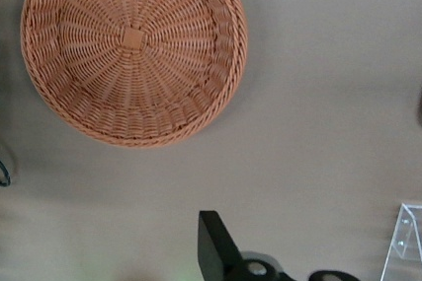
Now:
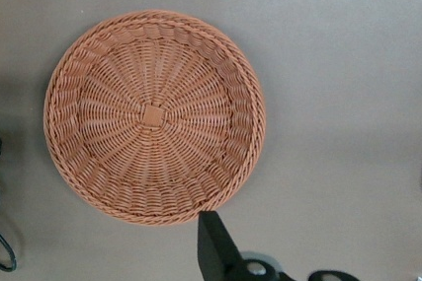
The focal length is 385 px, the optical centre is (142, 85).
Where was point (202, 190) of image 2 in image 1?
[183, 115]
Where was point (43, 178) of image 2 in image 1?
[30, 101]
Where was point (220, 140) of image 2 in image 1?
[203, 64]
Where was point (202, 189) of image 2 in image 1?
[183, 114]
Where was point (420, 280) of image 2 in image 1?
[403, 207]
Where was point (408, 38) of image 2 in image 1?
out of view
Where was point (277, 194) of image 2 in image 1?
[262, 121]
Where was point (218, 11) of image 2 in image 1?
out of view
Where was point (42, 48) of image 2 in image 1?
out of view
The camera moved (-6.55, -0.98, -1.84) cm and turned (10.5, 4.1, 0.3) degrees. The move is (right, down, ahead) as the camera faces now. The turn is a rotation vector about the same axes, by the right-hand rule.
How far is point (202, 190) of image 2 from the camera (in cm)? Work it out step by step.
Match in image 1: (183, 115)
Lens distortion: small
Corrected for the turn = (183, 115) rotated by (-10.5, -4.1, -0.3) degrees = (156, 187)
Disparity in x = 156 − 202 = -46 px
Pixels from centre = 156 − 142 = 14 px
Depth = (focal length × move right − pixels from centre × move ahead) / disparity = (385 × (-6.55) − 14 × (-1.84)) / (-46) = (-2521.75 − (-25.76)) / (-46) = -2495.99 / (-46) = 54.3 cm
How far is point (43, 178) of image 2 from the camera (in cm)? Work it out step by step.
Match in image 1: (30, 101)
Lens distortion: small
Corrected for the turn = (30, 101) rotated by (-10.5, -4.1, -0.3) degrees = (-4, 175)
Disparity in x = -4 − 43 = -47 px
Pixels from centre = -4 − 142 = -146 px
Depth = (focal length × move right − pixels from centre × move ahead) / disparity = (385 × (-6.55) − (-146) × (-1.84)) / (-47) = (-2521.75 − 268.64) / (-47) = -2790.39 / (-47) = 59.4 cm
